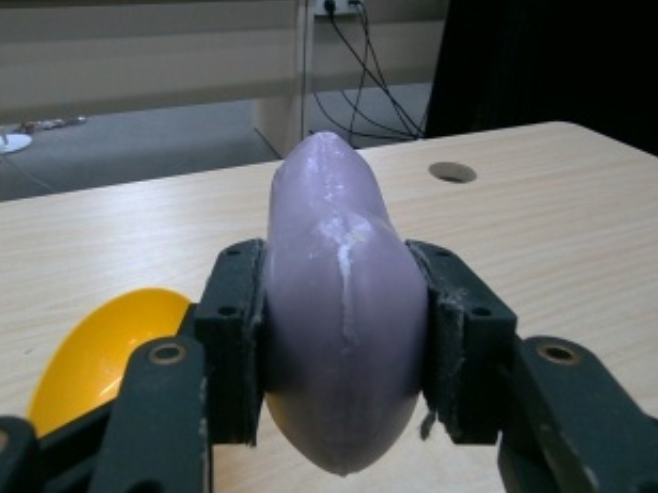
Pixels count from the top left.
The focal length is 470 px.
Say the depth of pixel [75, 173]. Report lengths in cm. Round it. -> 210 cm
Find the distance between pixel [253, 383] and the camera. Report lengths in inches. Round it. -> 3 in
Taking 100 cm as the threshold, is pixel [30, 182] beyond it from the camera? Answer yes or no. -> Yes
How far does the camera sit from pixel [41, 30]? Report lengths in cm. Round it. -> 144 cm
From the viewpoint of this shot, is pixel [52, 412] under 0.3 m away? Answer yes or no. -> Yes
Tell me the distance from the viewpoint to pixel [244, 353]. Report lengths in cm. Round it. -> 7 cm
